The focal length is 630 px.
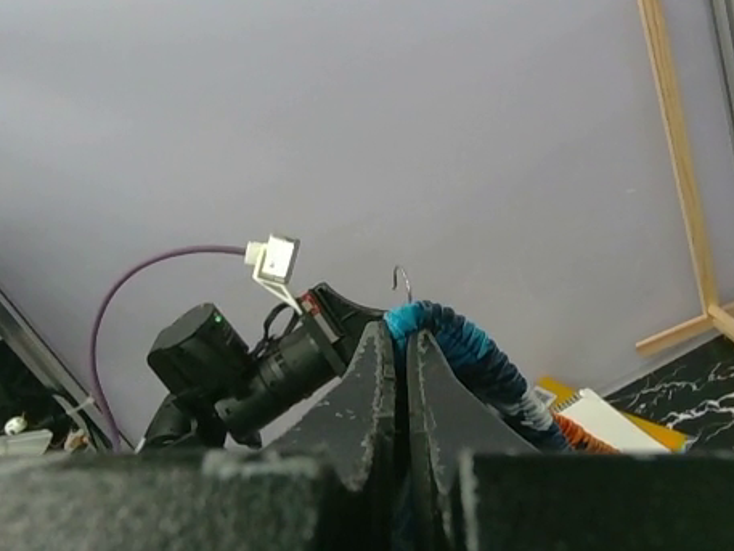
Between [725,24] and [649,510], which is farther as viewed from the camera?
[725,24]

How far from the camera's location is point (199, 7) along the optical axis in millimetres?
731

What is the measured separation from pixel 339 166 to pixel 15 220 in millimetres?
404

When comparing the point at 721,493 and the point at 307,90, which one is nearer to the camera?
the point at 721,493

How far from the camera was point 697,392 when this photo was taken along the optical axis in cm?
90.0

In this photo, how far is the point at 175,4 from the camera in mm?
726

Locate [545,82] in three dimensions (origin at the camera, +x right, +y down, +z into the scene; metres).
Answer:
(0.241, -0.261, 0.828)

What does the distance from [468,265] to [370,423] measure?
846 mm

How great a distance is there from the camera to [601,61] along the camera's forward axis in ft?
2.71

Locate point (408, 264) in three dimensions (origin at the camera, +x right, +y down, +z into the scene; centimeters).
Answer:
(6.1, -1.6, 90.3)

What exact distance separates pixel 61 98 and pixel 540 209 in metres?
0.64

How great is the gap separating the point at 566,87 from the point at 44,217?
69.6 centimetres

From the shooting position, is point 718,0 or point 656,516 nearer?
point 656,516

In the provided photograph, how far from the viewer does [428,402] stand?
0.314ft

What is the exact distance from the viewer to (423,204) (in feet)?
2.86

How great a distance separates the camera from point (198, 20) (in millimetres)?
736

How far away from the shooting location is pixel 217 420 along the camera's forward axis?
0.56 metres

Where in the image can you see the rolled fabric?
[489,347]
